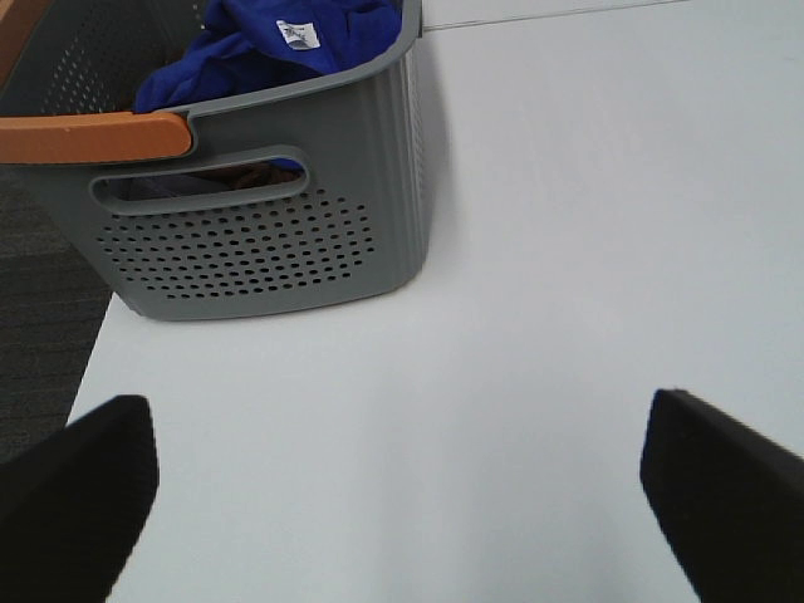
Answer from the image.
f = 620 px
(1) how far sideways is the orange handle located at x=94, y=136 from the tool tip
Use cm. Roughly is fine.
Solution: 15 cm left
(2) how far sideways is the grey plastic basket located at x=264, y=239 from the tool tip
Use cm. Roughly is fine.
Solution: 8 cm left
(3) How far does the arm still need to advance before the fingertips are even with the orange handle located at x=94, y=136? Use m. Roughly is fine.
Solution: 0.21 m
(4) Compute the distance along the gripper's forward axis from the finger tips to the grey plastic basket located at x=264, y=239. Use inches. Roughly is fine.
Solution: 11 in
